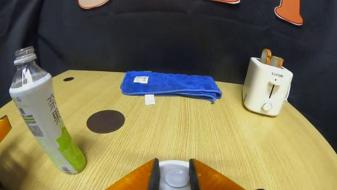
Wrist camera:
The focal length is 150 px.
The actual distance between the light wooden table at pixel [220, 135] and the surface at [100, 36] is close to 68 centimeters.
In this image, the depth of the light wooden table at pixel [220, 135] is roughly 31 centimeters.
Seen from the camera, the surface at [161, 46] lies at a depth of 59 centimeters.
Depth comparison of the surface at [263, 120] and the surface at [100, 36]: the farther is the surface at [100, 36].
